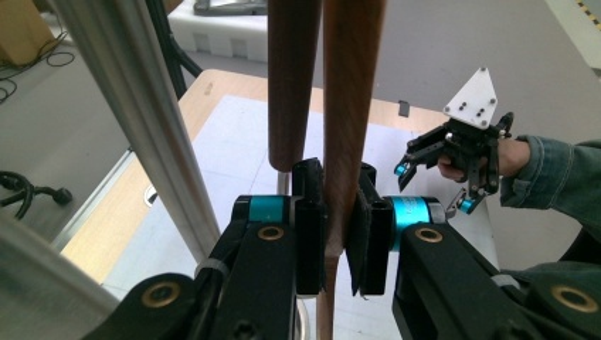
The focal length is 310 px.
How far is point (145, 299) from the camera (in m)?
0.054
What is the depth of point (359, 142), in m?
0.070
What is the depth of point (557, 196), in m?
0.425
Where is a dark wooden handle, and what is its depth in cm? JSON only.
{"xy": [284, 27], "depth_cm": 8.3}
